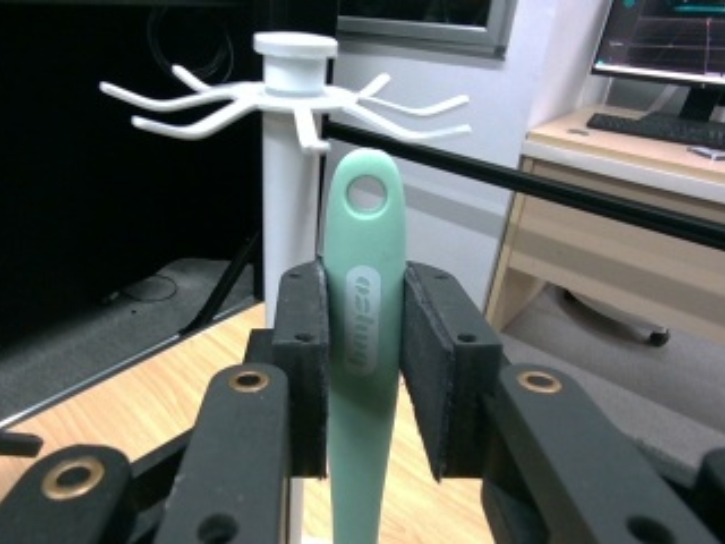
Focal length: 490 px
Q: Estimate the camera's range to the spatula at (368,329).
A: Approx. 0.10 meters
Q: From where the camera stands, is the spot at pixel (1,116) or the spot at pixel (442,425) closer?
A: The spot at pixel (442,425)
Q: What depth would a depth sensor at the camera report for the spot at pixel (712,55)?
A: Approx. 1.36 meters
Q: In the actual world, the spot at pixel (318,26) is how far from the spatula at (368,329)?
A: Approx. 1.49 meters
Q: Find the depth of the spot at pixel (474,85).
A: Approx. 1.39 meters
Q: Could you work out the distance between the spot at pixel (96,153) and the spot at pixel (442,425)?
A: Approx. 1.62 meters
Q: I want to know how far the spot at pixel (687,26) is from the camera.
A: Approx. 1.36 meters
